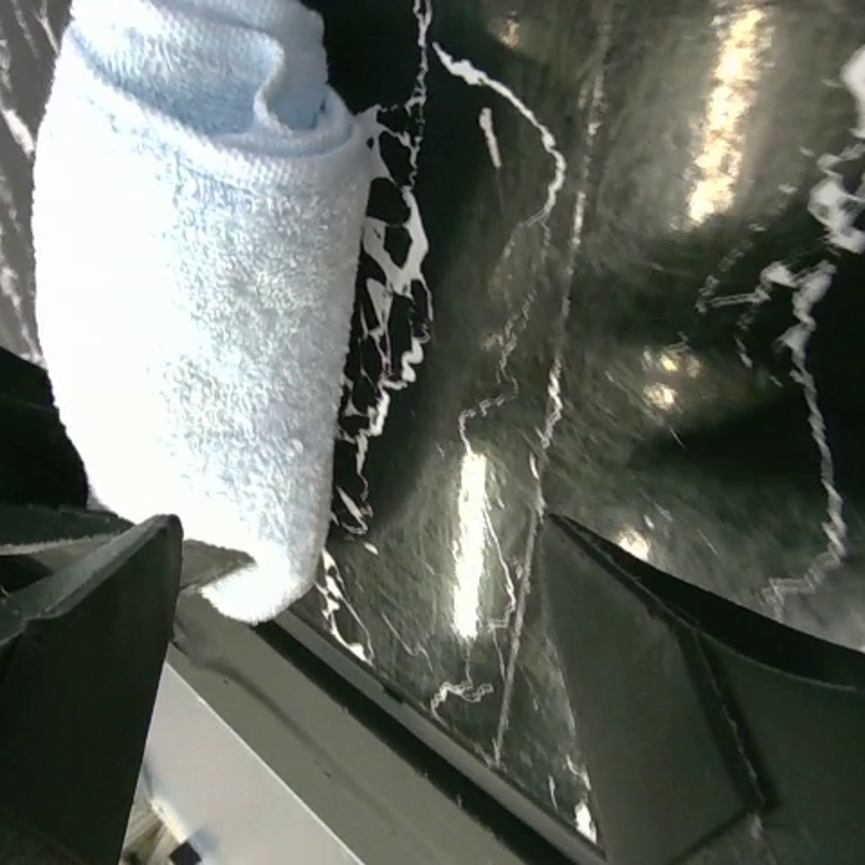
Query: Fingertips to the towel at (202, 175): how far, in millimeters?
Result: around 78 millimeters
